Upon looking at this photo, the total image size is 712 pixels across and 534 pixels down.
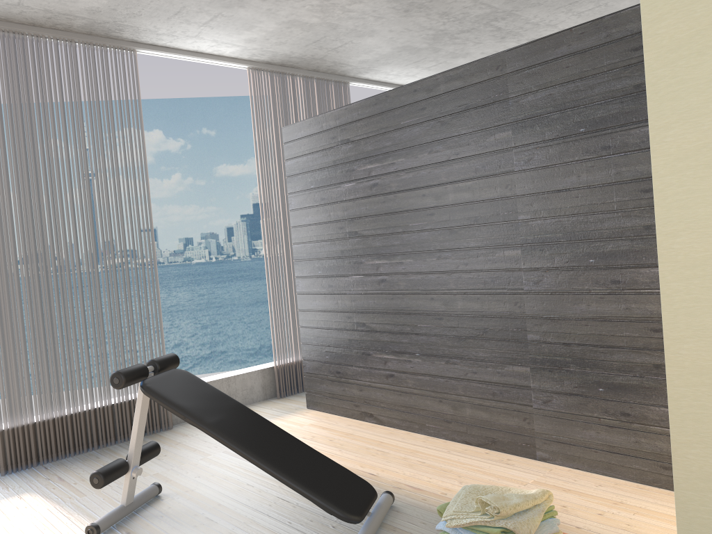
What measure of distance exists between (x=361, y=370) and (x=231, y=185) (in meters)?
30.1

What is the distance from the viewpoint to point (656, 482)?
9.15 ft

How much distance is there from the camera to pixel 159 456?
3.86 m

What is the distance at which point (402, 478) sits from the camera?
316 cm

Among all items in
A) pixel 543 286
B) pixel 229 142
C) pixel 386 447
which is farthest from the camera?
pixel 229 142

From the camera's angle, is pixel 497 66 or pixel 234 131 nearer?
pixel 497 66

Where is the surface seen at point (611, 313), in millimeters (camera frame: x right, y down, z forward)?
(1191, 216, 2874)

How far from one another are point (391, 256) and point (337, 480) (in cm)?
161

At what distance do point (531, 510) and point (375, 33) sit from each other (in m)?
3.52

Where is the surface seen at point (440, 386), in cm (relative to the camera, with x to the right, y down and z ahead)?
(51, 72, 370)

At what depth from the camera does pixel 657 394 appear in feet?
9.02

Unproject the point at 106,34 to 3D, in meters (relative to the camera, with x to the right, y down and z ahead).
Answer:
(-1.67, -1.56, 4.14)

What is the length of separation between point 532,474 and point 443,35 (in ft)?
10.8

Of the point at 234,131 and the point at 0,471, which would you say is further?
the point at 234,131

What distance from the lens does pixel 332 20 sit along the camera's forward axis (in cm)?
424

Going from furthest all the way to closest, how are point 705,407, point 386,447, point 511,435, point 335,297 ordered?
point 335,297
point 386,447
point 511,435
point 705,407

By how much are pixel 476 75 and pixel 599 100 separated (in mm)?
726

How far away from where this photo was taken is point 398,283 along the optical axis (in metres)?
3.88

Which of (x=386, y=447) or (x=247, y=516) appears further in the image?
(x=386, y=447)

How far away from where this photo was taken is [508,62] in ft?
10.4

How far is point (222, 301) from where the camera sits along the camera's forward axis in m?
33.1

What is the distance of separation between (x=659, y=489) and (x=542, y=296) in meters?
1.01

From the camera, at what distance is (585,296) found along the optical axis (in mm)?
2962
